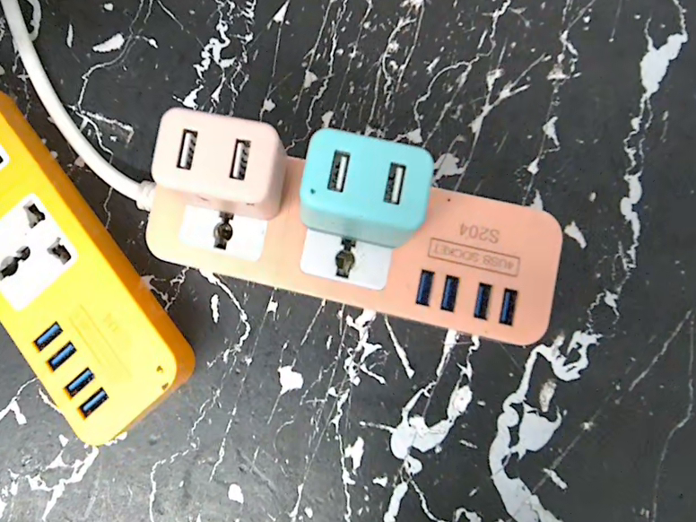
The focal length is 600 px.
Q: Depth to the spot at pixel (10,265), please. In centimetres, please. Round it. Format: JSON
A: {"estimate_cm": 24}
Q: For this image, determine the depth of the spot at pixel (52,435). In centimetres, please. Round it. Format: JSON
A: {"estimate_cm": 26}
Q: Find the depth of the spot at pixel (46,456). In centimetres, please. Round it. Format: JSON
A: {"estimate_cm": 26}
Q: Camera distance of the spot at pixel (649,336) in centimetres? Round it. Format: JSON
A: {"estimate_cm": 27}
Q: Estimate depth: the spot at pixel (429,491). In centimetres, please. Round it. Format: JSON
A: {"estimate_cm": 26}
